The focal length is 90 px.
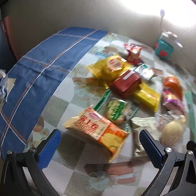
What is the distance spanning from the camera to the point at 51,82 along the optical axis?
8.76 inches

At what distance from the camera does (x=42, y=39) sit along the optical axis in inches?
23.33

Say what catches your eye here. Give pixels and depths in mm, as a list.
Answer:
- green-striped biscuit packet [117, 111]: 177 mm
- orange cracker pack [98, 132]: 135 mm

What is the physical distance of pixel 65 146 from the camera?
152mm

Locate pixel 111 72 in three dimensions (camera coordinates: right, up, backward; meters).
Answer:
(0.030, 0.060, -0.210)

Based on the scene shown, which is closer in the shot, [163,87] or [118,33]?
[163,87]

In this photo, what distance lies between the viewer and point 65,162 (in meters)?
0.135

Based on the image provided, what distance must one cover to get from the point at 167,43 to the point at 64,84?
478 mm

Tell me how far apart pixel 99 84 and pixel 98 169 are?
0.190 m

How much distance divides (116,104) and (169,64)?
1.349 ft

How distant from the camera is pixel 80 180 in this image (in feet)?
0.385

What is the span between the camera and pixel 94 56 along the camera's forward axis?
0.287 m

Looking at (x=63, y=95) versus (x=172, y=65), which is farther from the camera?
(x=172, y=65)

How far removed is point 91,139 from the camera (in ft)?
0.438

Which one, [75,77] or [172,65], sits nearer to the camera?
[75,77]

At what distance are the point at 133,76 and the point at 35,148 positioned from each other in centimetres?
21.5

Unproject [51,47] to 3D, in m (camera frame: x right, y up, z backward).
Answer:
(-0.197, 0.215, -0.314)

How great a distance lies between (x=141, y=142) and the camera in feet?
0.320
